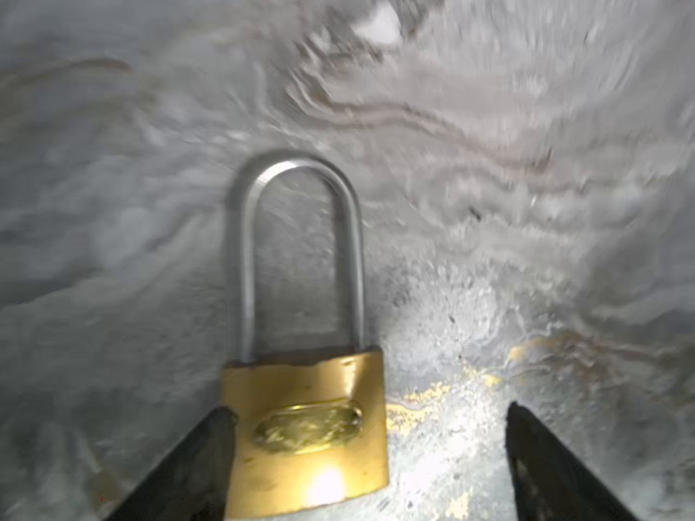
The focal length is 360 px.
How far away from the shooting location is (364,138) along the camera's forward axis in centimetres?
14.9

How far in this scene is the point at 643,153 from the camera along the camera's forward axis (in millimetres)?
159

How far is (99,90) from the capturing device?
142 mm

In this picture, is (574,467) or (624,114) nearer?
(574,467)

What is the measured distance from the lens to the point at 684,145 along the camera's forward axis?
0.526 feet

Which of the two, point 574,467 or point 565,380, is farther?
point 565,380

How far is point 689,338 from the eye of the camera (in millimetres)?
159

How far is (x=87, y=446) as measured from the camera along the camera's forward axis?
0.462ft

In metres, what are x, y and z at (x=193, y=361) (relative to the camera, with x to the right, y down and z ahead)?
(-0.057, 0.034, 0.144)

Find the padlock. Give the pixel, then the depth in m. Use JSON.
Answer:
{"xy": [307, 442], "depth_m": 0.130}

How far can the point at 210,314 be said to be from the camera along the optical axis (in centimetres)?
14.4

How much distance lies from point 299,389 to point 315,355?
19 mm

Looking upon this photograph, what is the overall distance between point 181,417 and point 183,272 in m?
0.049

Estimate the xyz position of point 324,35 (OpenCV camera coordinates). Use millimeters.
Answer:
(-10, -90, 148)

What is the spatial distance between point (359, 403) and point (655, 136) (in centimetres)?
17.8

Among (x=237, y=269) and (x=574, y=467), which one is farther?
(x=237, y=269)

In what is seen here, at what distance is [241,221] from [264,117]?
41mm

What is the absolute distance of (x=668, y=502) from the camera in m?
0.157
